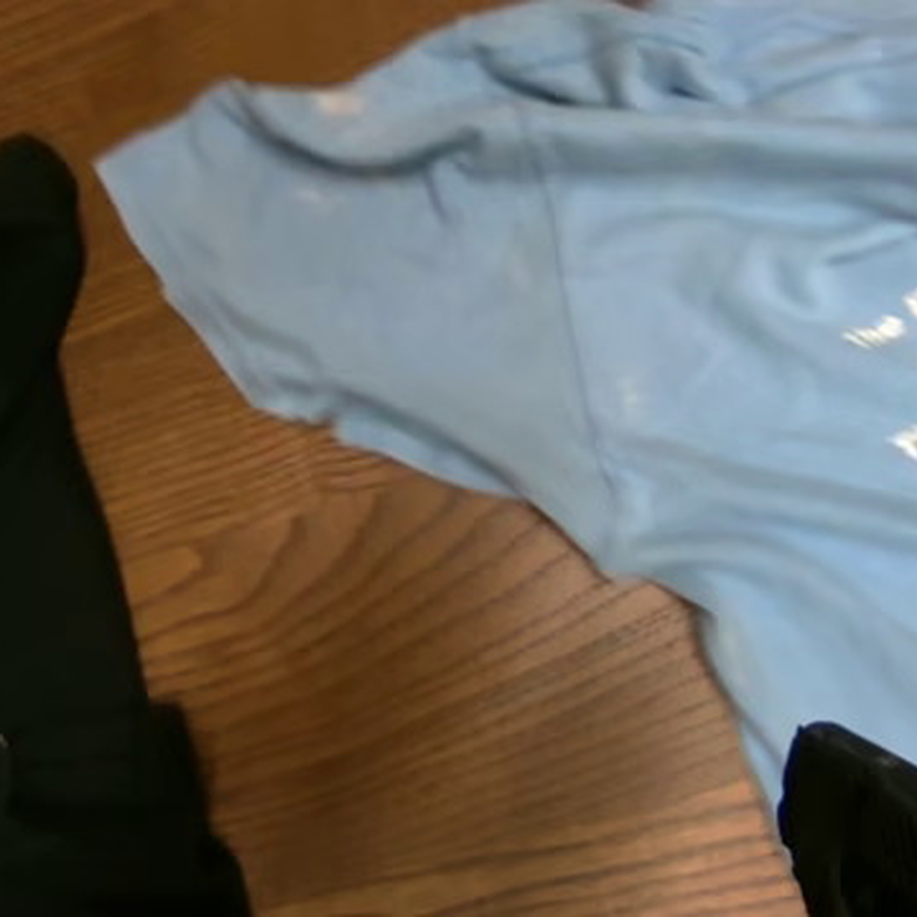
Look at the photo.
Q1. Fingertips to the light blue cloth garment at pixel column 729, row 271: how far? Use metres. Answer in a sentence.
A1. I estimate 0.231m.

